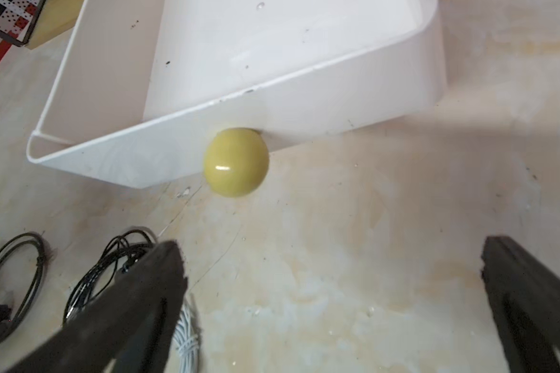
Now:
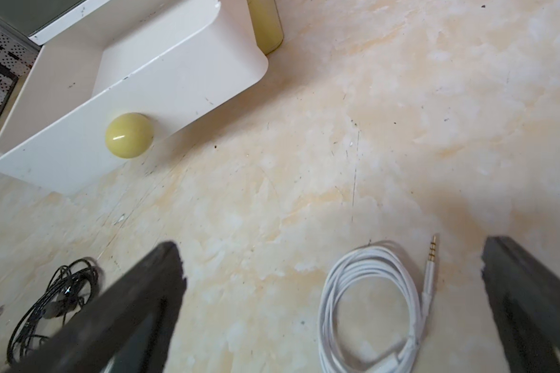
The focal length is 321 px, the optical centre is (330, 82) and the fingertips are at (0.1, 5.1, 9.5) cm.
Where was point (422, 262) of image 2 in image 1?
out of view
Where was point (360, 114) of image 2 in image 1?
[542, 162]
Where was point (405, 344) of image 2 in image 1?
out of view
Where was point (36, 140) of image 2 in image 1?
[101, 144]
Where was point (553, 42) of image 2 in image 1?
out of view
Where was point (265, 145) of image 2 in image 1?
[383, 159]
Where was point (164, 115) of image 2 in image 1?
[283, 132]
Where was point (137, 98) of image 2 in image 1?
[256, 114]
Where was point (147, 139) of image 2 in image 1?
[261, 172]
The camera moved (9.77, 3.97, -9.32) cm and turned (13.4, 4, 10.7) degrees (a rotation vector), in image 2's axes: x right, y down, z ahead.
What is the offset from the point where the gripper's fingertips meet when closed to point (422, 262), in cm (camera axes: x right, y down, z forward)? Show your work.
Same point in image 1: out of view, so can't triangulate
Estimated depth ~ 19.7 cm
Right of the camera ~ 5.7 cm
Down from the camera ~ 10.3 cm
Offset = (right, down, depth) - fingertips = (5.7, 10.3, 19.7) - (0.1, 5.1, 9.5) = (5.6, 5.2, 10.2) cm
Between the fingers? no
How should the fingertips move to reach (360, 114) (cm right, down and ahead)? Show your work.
Same point in image 1: (542, 162)
Lens distortion: small
With the camera's turn undone = (542, 162) rotated by (-13.4, -4, -10.7) degrees = (544, 200)
Shift in x = 544 - 360 = 184 px
Pixels from centre = 544 - 330 = 214 px
Depth = (focal length * move right - pixels from centre * move ahead) / shift = (321 * 9.77 - 214 * (-9.32)) / 184 = (3136.17 - (-1994.48)) / 184 = 5130.65 / 184 = 27.9 cm
Right of the camera ~ 2.5 cm
Down from the camera ~ 2.6 cm
Offset = (right, down, depth) - fingertips = (2.5, 2.6, 27.9) - (0.1, 5.1, 9.5) = (2.4, -2.5, 18.4) cm
Between the fingers? no
